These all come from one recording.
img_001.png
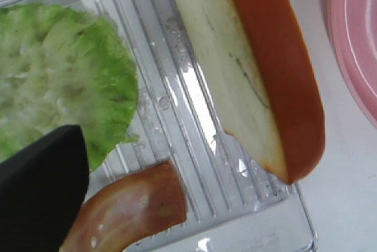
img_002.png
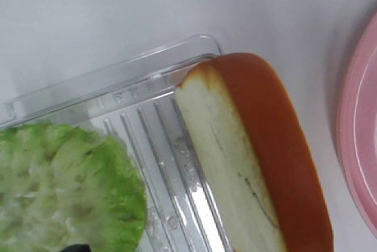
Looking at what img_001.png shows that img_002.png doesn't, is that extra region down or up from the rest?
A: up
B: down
B: down
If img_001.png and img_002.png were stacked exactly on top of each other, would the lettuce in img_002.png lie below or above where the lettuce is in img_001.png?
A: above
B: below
B: below
